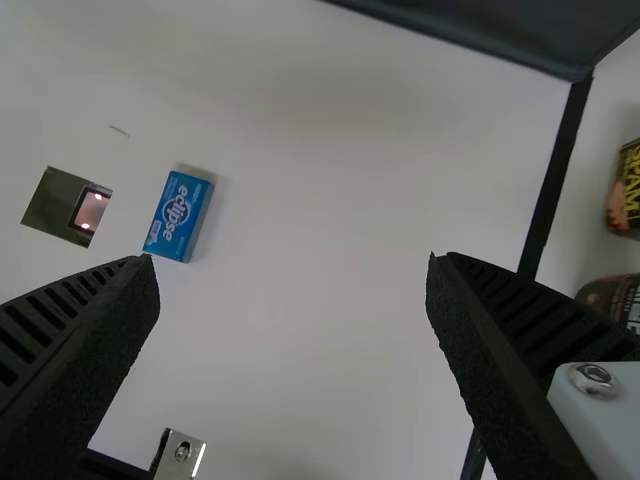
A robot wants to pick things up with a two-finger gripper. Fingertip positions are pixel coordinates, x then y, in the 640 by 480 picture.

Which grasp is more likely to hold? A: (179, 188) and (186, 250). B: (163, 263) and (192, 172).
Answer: B

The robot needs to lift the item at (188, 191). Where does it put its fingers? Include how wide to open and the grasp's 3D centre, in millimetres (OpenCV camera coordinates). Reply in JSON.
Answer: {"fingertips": [[153, 210], [212, 227]], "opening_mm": 59, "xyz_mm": [-128, -19, 365]}

